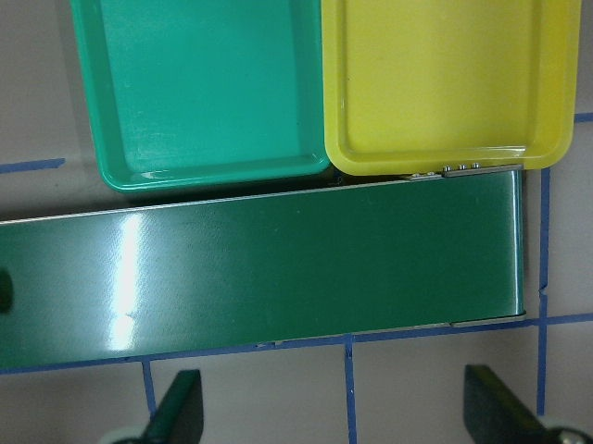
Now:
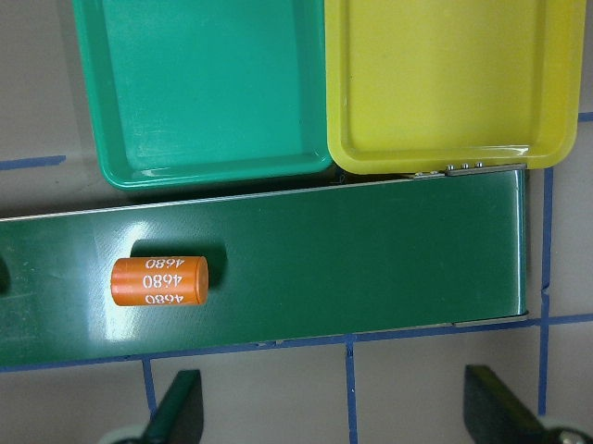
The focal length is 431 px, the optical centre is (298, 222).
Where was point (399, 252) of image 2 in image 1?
[397, 252]
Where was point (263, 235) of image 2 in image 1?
[261, 237]
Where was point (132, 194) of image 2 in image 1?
[131, 197]
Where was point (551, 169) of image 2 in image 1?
[548, 170]
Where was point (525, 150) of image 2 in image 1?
[522, 150]
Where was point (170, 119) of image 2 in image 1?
[169, 122]
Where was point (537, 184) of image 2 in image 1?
[534, 184]
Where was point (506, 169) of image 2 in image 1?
[502, 170]
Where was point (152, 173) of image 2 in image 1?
[151, 175]
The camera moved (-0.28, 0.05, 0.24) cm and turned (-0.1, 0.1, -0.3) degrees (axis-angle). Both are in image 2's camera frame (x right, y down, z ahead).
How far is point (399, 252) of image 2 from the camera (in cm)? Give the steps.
In image 1: (397, 252)
Lens distortion: small
Without the rotation = (397, 252) rotated by (0.1, -0.1, 0.3) degrees = (396, 252)
Shift in x = 396 − 399 = -3 px, too small to triangulate
Estimated depth ≈ 42.5 cm
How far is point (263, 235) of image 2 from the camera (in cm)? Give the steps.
In image 1: (261, 237)
Lens distortion: small
Without the rotation = (261, 237) rotated by (0.1, -0.1, 0.3) degrees = (260, 236)
Shift in x = 260 − 263 = -3 px, too small to triangulate
Estimated depth ≈ 42.0 cm
